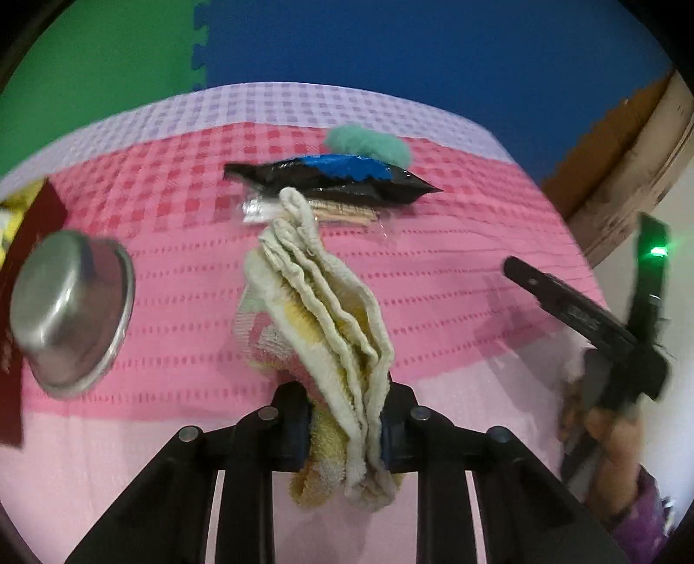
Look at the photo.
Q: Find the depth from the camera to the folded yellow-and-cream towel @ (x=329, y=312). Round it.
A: The camera is 9 centimetres from the folded yellow-and-cream towel @ (x=329, y=312).
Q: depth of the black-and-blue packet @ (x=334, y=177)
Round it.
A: Roughly 17 centimetres from the viewpoint.
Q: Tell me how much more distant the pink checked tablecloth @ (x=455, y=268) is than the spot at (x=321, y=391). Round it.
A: My estimate is 11 centimetres.
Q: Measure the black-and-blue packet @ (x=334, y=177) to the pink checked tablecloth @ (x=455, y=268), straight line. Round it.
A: It's about 11 centimetres.
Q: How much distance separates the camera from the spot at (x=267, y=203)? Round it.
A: Around 17 centimetres.
